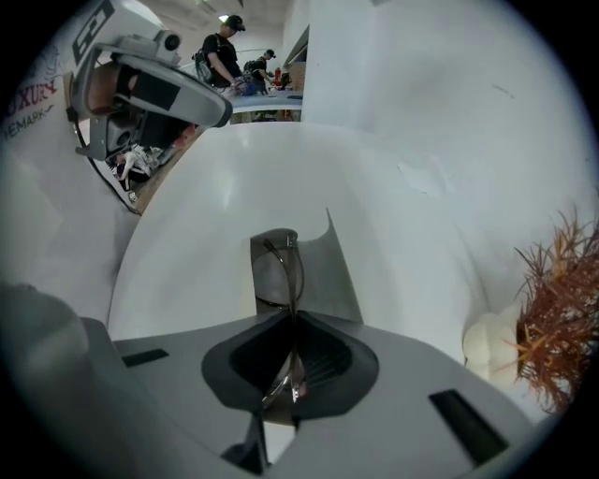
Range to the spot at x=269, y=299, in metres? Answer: 0.132 m.
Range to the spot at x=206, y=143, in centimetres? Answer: Estimated at 30.1 cm.
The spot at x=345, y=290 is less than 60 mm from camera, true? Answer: Nope
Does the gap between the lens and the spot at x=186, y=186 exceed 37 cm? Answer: Nope
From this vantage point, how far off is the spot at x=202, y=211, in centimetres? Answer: 17.7 cm.
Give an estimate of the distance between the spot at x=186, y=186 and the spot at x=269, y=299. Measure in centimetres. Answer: Roughly 24.3 cm in a straight line.
